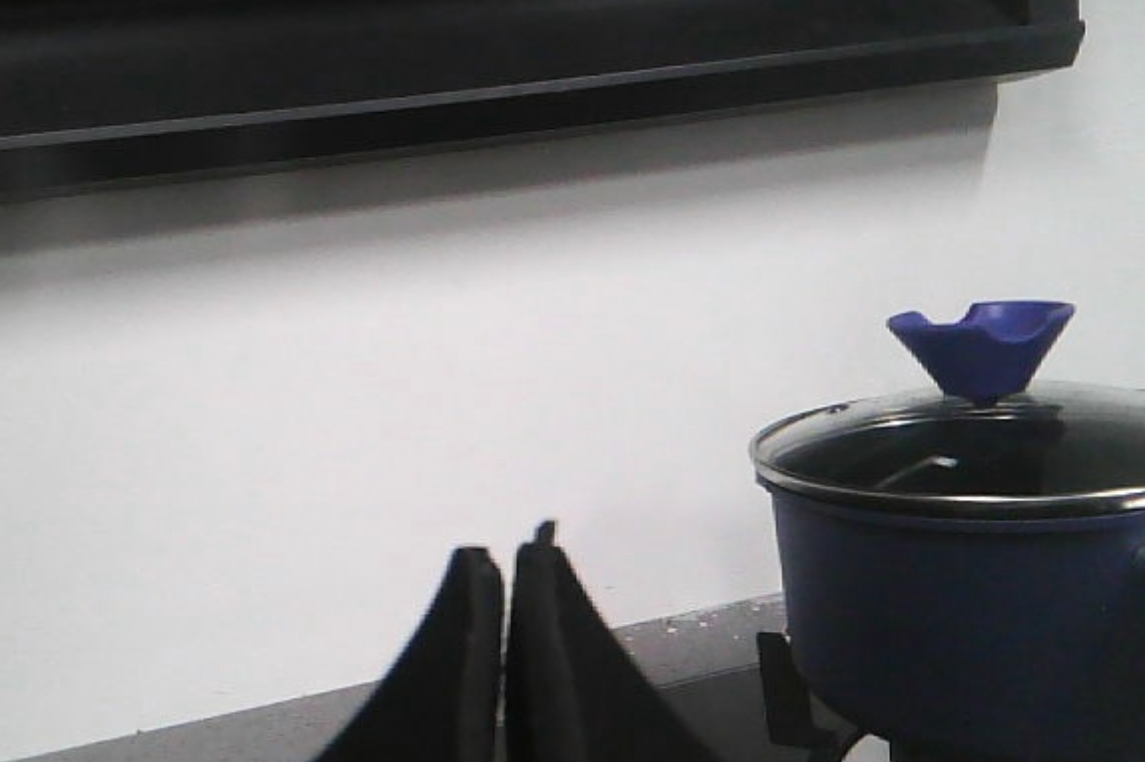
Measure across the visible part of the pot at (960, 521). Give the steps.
Physical size: about 14.2 cm
Edge pixels: (948, 324), (948, 755)
Size in pixels = 755 - 324 = 431 px
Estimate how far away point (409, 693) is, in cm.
7.6
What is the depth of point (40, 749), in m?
0.549
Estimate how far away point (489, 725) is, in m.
0.075
